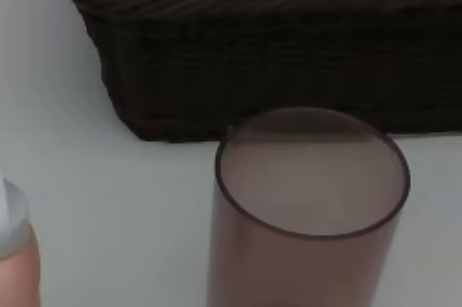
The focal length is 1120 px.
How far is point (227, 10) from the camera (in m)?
0.47
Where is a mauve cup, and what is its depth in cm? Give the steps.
Position in the image: (313, 184)
Edge pixels: (213, 240), (387, 250)
Apparent span = sqrt((387 - 213)**2 + (250 - 240)**2) = 174 px
Actual span ~ 6.3 cm
Distance = focal length * actual span / apparent span = 1120 * 6.3 / 174 = 40.6 cm
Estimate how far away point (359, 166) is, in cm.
42.3
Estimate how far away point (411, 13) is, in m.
0.48
